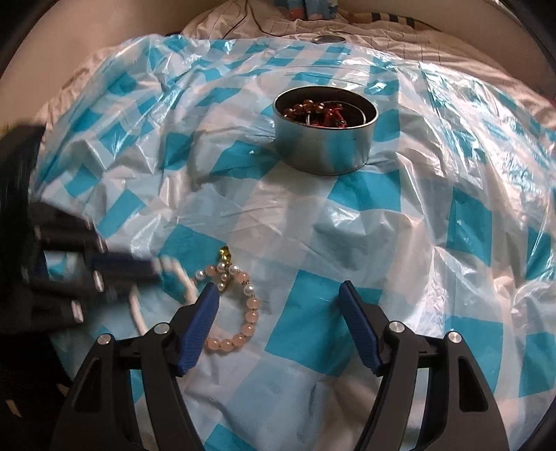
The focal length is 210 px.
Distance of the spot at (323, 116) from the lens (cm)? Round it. 19 cm
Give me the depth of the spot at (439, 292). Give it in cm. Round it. 11 cm
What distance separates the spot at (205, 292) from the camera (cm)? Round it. 11 cm
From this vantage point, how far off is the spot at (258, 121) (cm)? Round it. 22 cm
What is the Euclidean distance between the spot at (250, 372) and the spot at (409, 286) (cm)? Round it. 11 cm
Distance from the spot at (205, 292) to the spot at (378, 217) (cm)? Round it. 12 cm
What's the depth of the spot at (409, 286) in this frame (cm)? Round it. 11 cm
